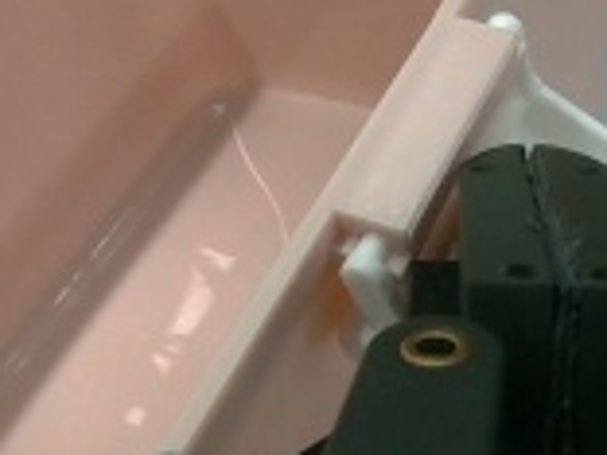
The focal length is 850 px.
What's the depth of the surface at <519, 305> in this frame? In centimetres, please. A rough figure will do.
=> 8
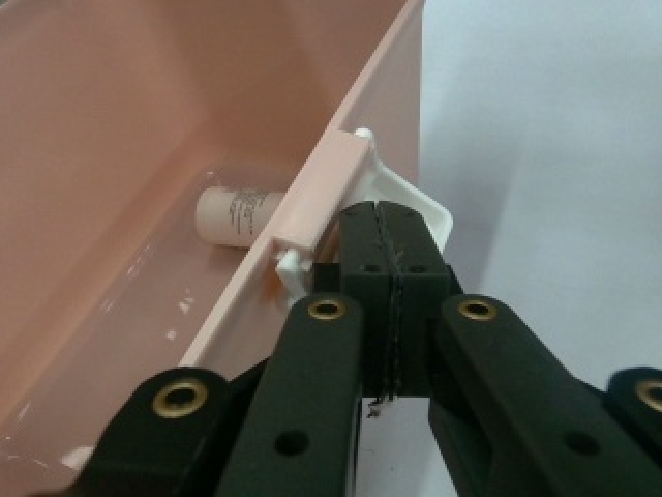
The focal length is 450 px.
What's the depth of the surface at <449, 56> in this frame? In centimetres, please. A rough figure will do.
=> 33
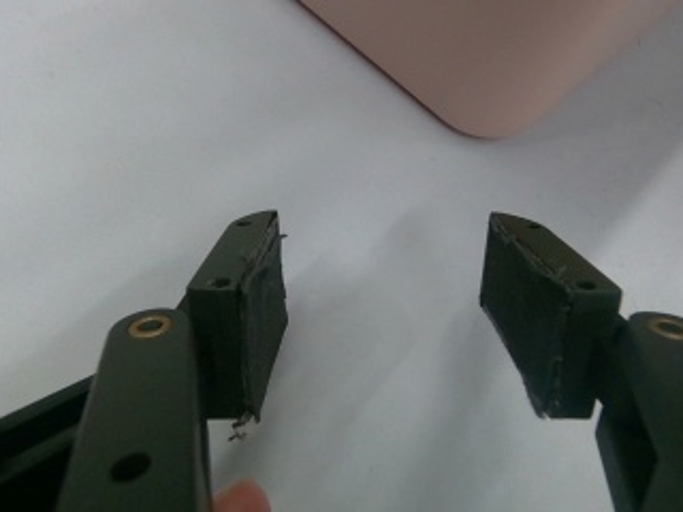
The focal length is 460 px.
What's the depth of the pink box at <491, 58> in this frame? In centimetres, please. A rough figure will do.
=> 12
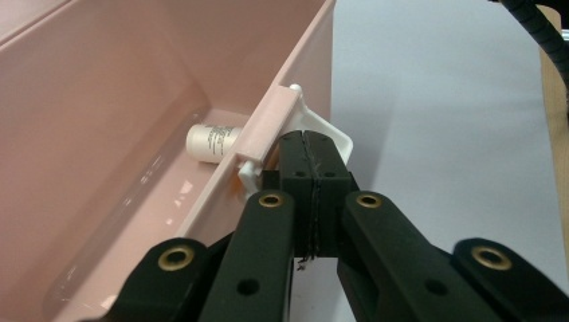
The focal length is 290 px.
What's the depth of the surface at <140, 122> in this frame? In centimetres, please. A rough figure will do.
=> 24
